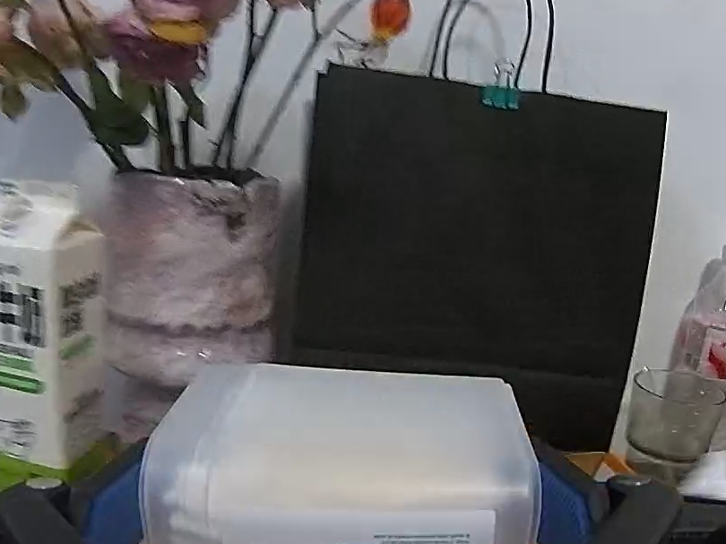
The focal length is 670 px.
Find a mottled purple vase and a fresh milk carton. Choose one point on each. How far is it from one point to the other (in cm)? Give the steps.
Mottled purple vase: pixel (190, 246), depth ≈ 43.9 cm
Fresh milk carton: pixel (35, 254), depth ≈ 37.8 cm
Difference across the image ≈ 8.6 cm
Depth difference = 43.9 - 37.8 = 6.1 cm
Distance = √(difference across the image² + depth difference²) = √(8.6² + 6.1²) = 10.5 cm
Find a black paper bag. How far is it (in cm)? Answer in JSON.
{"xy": [469, 238], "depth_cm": 46.5}
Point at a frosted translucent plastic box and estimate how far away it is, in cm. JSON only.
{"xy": [289, 486], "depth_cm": 12.0}
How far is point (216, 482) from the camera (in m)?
0.120
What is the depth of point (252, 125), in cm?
54.2
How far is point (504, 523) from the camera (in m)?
0.118
